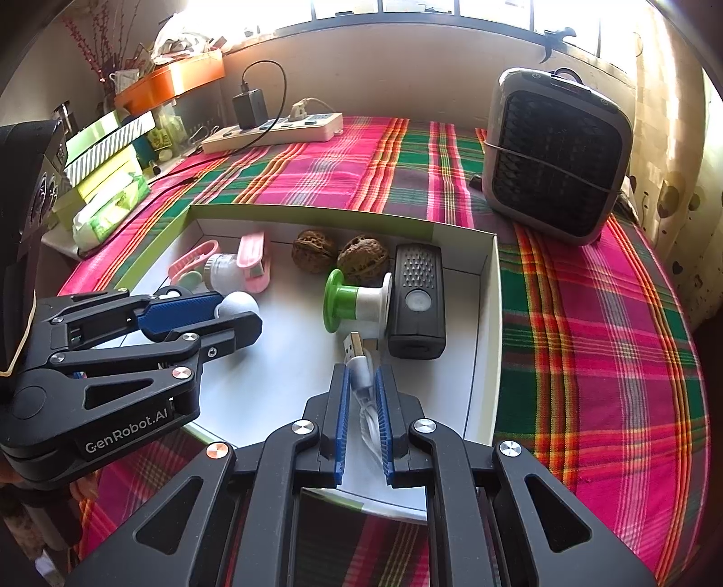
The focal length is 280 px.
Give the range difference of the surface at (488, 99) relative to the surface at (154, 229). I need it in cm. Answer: 11.0 cm
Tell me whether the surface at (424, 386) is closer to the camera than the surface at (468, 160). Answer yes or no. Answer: yes
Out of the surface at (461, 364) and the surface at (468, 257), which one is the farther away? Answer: the surface at (468, 257)
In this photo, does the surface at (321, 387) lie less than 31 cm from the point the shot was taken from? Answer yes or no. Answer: yes
